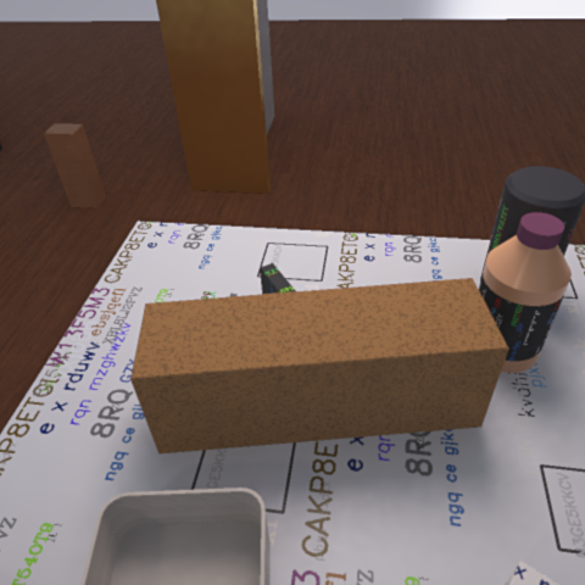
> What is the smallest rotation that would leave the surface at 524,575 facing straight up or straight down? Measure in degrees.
0
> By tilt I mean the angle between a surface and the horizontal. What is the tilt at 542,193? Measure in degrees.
1
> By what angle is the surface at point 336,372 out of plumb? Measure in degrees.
0
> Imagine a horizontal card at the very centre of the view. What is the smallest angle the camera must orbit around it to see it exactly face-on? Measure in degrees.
48
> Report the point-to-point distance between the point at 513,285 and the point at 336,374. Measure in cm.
16
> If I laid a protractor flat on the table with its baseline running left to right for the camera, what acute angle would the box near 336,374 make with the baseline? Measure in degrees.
4
